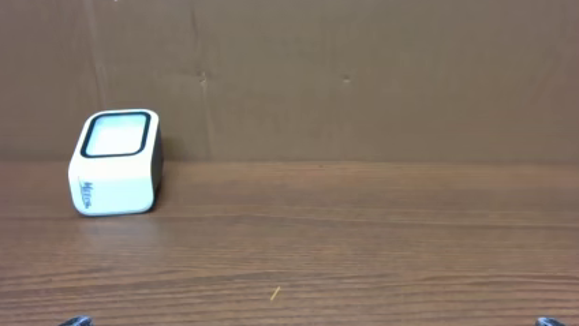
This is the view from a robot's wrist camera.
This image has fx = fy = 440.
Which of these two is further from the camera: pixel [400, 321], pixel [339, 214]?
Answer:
Pixel [339, 214], I'd say.
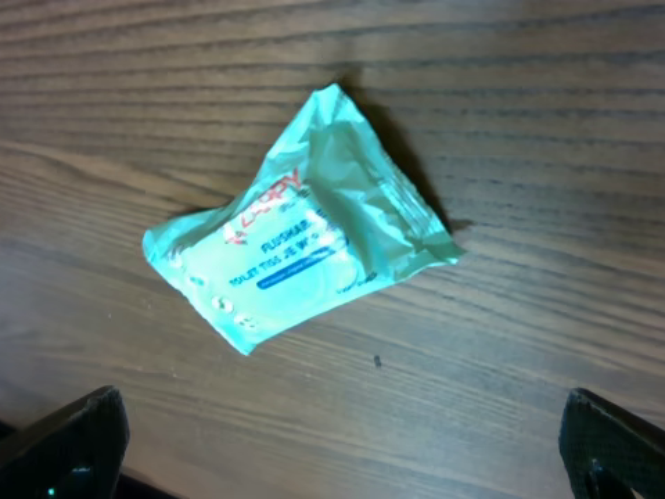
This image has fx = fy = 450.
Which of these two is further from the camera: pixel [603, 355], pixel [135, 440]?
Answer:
Pixel [135, 440], I'd say.
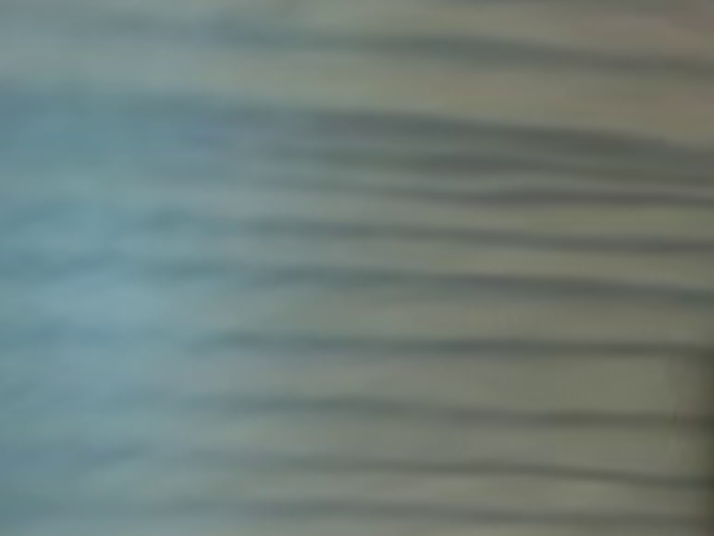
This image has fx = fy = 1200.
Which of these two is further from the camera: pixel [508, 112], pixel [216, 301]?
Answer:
Pixel [508, 112], I'd say.
